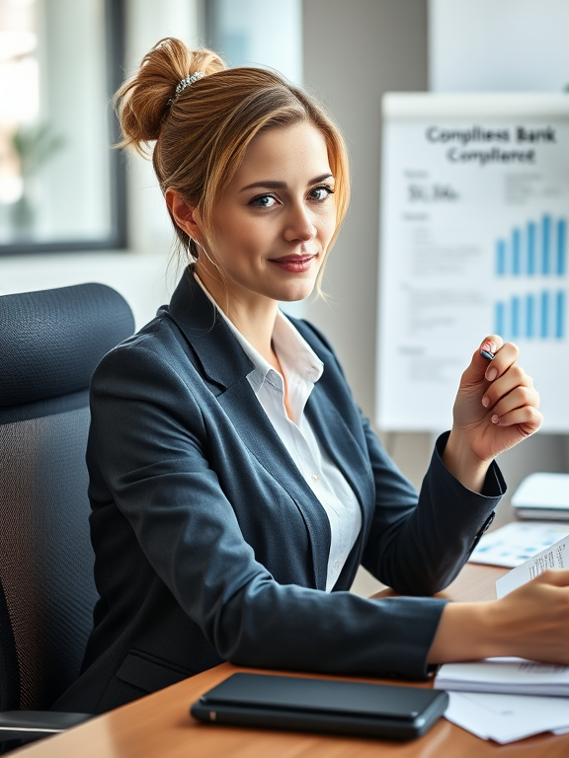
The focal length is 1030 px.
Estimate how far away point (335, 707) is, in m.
0.93
